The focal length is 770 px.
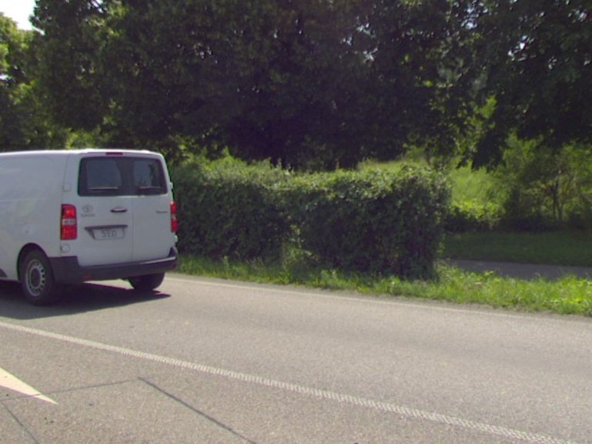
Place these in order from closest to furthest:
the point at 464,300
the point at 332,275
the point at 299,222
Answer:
1. the point at 464,300
2. the point at 332,275
3. the point at 299,222

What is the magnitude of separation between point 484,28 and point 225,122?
247 inches

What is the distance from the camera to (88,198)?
28.1 feet

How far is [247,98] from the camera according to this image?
16674 millimetres

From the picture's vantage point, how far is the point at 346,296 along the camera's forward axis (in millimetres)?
10403

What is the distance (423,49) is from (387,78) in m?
1.54

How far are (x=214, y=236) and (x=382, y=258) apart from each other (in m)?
2.83

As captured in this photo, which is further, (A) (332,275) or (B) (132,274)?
(A) (332,275)

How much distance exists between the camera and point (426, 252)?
1091 cm

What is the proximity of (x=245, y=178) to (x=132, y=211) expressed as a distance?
4.49m

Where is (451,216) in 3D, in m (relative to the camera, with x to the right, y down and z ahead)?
(2.19, -0.08, 10.90)

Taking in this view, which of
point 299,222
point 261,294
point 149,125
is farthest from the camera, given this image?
point 149,125

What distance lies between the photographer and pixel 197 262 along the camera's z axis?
30.9 feet

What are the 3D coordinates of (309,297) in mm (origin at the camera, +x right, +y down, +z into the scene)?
(167, 966, 10288)

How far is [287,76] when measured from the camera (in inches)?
613

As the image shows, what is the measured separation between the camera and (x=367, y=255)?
11584 mm

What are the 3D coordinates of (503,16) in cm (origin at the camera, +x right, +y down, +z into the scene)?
(434, -417, 1594)

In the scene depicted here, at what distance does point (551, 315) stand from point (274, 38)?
356 inches

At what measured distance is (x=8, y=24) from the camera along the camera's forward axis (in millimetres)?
32716

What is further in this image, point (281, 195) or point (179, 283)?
point (281, 195)

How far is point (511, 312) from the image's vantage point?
8820 mm

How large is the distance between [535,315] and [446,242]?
2.39m

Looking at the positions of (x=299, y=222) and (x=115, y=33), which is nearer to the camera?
(x=299, y=222)
